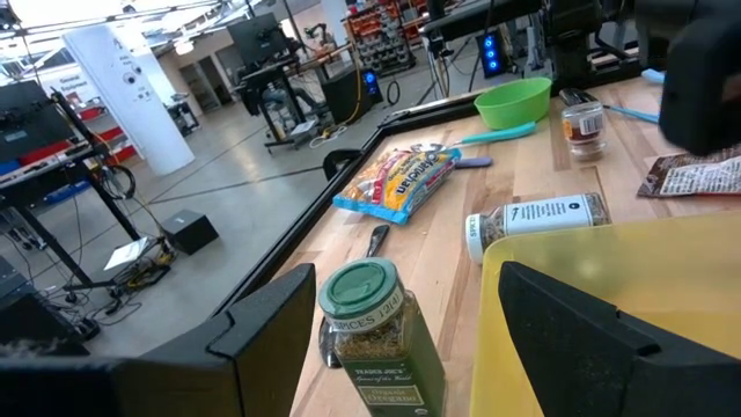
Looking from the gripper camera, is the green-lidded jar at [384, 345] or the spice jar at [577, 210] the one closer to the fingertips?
the green-lidded jar
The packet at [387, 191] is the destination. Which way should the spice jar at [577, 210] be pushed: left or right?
left
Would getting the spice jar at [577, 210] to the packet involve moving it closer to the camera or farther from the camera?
farther
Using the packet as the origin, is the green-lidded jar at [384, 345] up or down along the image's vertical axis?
down
